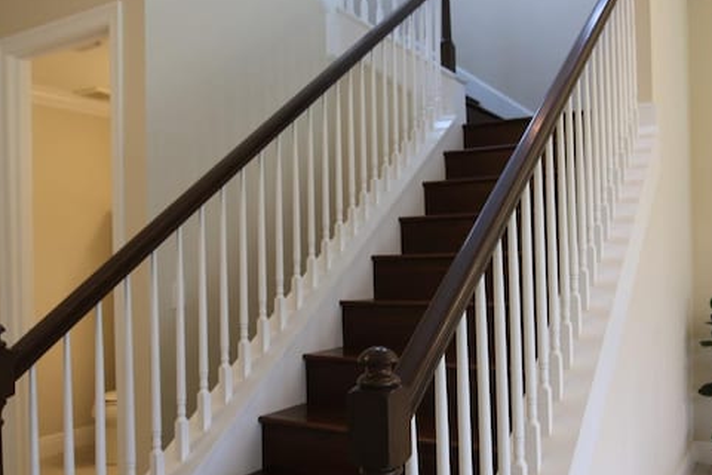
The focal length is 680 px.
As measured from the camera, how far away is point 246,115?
309cm

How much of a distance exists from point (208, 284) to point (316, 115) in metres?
0.95

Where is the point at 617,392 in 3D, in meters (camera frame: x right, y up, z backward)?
(0.86, -0.51, -2.17)

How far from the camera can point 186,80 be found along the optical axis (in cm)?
289

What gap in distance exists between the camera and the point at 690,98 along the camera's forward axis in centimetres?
380

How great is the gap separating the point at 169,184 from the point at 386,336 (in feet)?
3.47

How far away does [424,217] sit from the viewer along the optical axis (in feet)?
10.4

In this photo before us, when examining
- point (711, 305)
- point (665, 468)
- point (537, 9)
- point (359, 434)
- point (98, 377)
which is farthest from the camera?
point (537, 9)

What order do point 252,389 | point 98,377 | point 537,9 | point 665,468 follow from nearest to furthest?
point 98,377 < point 252,389 < point 665,468 < point 537,9

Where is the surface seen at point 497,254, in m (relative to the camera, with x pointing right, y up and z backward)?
(0.33, -0.04, -1.54)

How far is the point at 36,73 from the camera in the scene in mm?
4542

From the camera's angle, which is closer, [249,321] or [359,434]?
[359,434]

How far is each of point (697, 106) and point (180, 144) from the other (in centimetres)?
286

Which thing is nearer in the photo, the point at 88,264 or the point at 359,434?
the point at 359,434

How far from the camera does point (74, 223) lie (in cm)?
502

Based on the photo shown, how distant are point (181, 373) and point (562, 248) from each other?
1237 mm

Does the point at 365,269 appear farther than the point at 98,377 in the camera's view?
Yes

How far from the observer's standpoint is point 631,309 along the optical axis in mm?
2343

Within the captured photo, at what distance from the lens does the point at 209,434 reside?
2.25m

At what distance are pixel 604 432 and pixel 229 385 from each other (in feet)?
4.07

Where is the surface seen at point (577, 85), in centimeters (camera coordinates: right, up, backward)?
(69, 47, -208)

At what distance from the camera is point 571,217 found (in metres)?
1.95

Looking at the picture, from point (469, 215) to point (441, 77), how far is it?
1118 mm
